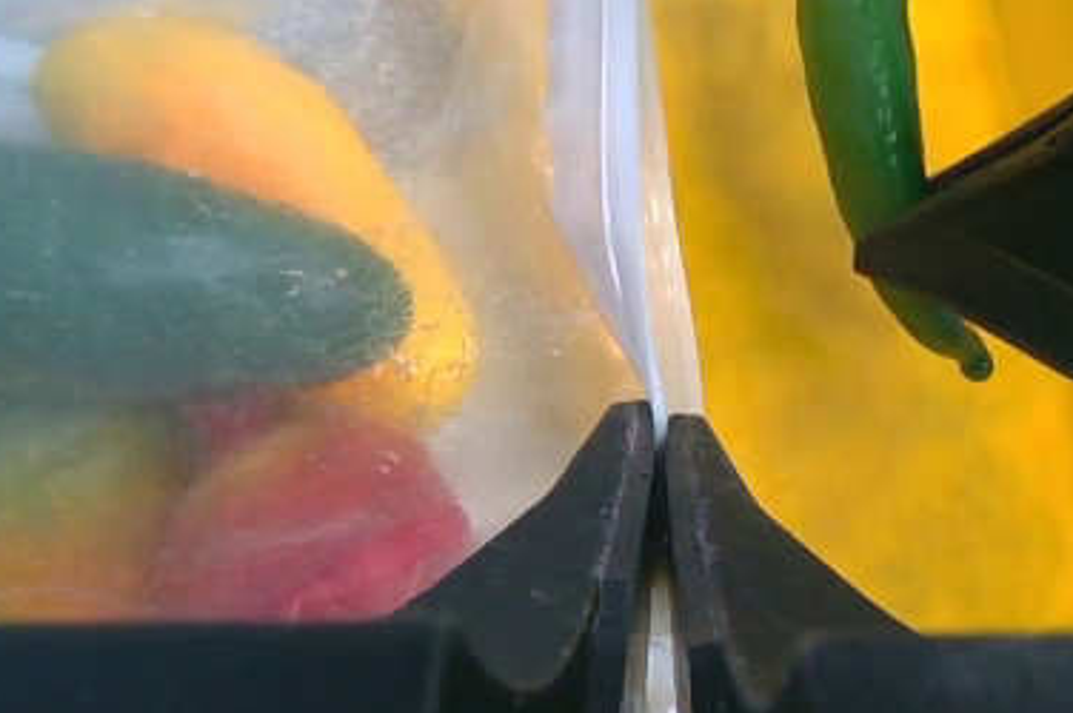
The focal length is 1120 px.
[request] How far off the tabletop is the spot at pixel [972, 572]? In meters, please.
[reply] 0.000 m
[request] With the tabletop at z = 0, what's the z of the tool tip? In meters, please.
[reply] 0.195 m
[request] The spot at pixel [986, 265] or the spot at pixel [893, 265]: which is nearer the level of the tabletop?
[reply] the spot at pixel [893, 265]
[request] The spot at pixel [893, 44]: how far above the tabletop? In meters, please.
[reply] 0.082 m
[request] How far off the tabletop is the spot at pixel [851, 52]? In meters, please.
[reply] 0.077 m
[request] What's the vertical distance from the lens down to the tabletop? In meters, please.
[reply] 0.326 m
